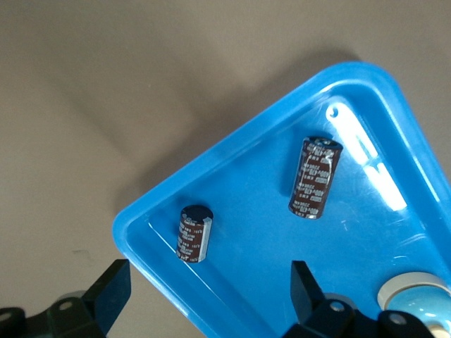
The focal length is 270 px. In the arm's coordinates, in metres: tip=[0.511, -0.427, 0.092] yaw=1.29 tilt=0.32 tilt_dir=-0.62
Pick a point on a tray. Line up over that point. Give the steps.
Tray: pixel (246, 190)
Where the gripper would land: (227, 199)
Gap right in the image: about 0.017 m
Gap up in the image: about 0.010 m
Image right, in the arm's axes = (cos(yaw), sin(yaw)) = (cos(1.29), sin(1.29)) = (0.277, 0.961)
Image up, in the arm's axes = (-sin(yaw), cos(yaw)) = (-0.961, 0.277)
Move = gap right * image right + gap up * image up = 0.017 * (0.277, 0.961) + 0.010 * (-0.961, 0.277) = (-0.005, 0.019) m
Target = tip + move = (0.511, -0.427) + (-0.005, 0.019) = (0.506, -0.408) m
Length of the move = sqrt((-0.005)^2 + 0.019^2) = 0.01965 m
Lined up already (within 0.02 m)? 0.01965 < 0.02, so yes
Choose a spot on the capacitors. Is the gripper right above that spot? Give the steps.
Capacitors: pixel (194, 233)
Where the gripper would land: (227, 199)
Gap right in the image: about -0.026 m
Gap up in the image: about -0.018 m
Image right, in the arm's axes = (cos(yaw), sin(yaw)) = (cos(1.29), sin(1.29)) = (0.277, 0.961)
Image up, in the arm's axes = (-sin(yaw), cos(yaw)) = (-0.961, 0.277)
Move = gap right * image right + gap up * image up = -0.026 * (0.277, 0.961) + (-0.018) * (-0.961, 0.277) = (0.010, -0.030) m
Target = tip + move = (0.511, -0.427) + (0.010, -0.030) = (0.521, -0.457) m
Length of the move = sqrt(0.010^2 + (-0.030)^2) = 0.032 m
Lined up (within 0.02 m)? 0.032 >= 0.02, so no
